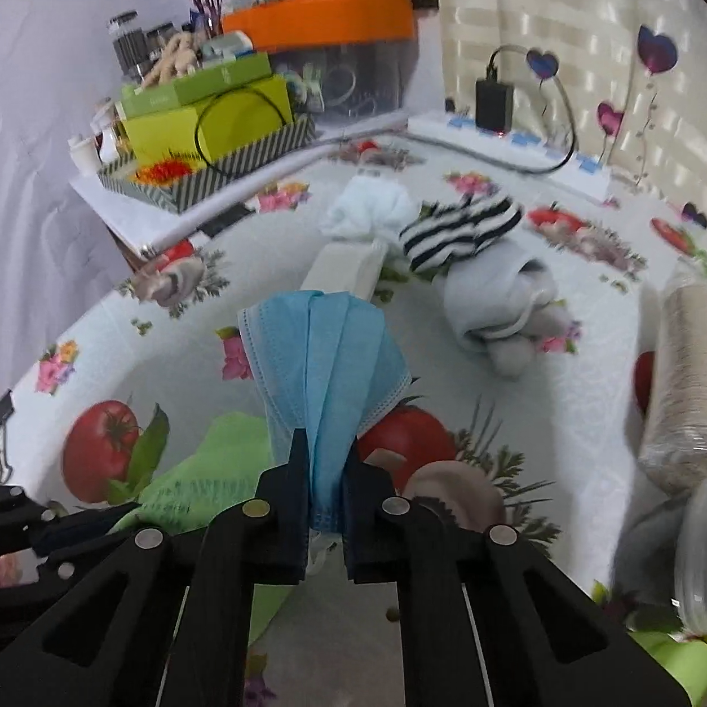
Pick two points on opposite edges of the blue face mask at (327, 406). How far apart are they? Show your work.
Physical size ≈ 4.9 cm
Edges: (268, 423), (408, 385)
Size in the image = √((408 − 268)² + (423 − 385)²) = 145 px
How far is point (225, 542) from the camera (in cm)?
6.3
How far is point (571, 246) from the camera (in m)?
0.212
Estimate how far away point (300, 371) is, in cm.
11.0
